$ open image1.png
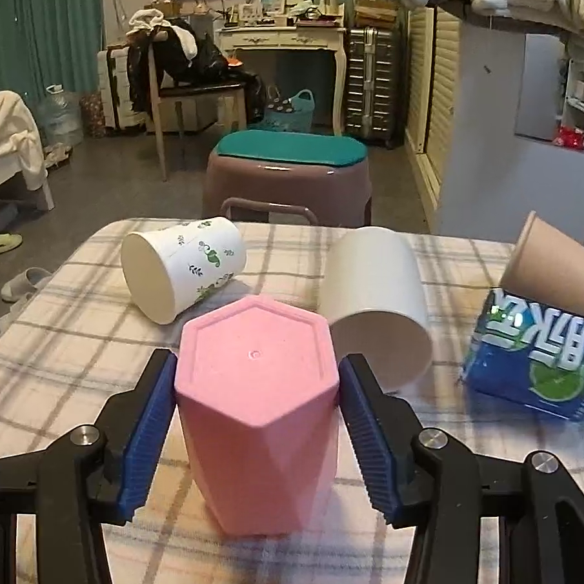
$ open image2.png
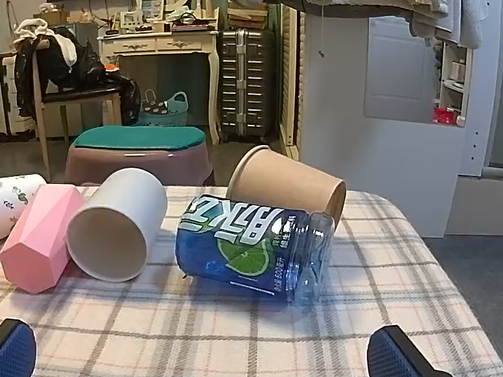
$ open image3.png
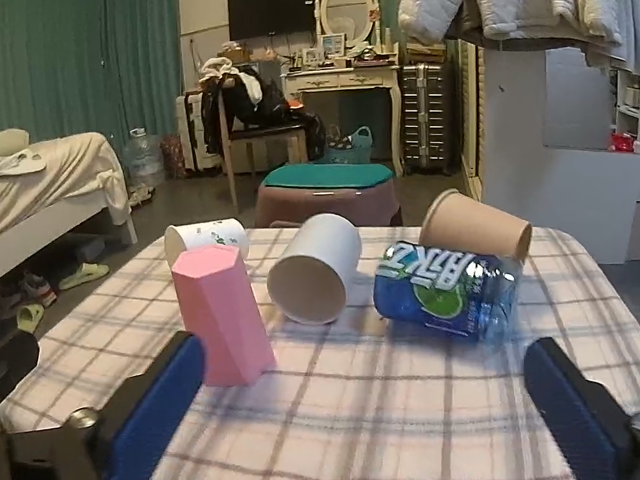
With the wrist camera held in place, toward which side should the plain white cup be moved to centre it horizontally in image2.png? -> Right
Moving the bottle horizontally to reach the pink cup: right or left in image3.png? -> Left
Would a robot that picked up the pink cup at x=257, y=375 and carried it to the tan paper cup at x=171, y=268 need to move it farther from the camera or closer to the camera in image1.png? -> Farther
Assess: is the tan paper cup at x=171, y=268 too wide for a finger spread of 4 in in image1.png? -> No
